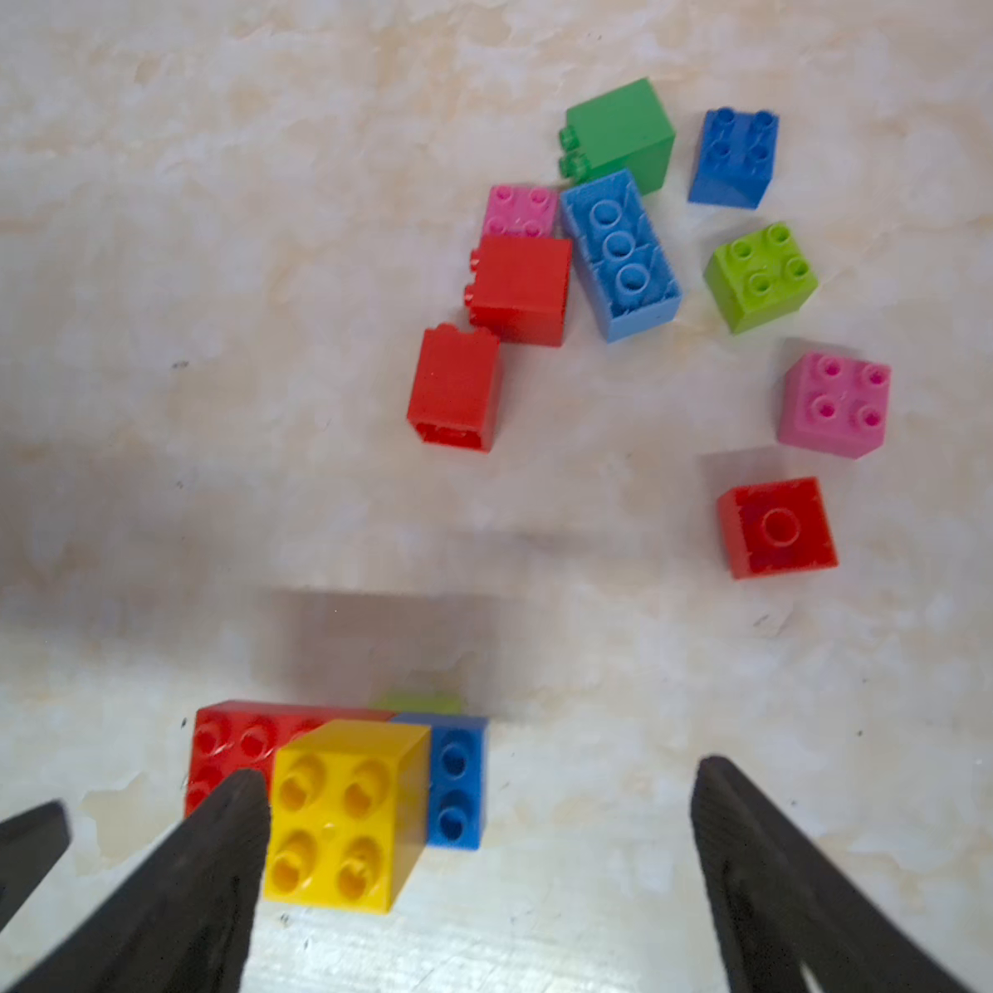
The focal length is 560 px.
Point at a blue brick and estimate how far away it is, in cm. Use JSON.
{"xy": [619, 261], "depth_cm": 24.2}
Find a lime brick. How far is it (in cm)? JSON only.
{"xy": [758, 271], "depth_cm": 23.6}
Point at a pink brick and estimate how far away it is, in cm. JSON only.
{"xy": [835, 388], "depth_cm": 22.1}
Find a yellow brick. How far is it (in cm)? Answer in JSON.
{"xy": [348, 797], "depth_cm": 13.8}
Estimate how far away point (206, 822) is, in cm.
8.0
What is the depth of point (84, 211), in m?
0.313
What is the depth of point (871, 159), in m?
0.261
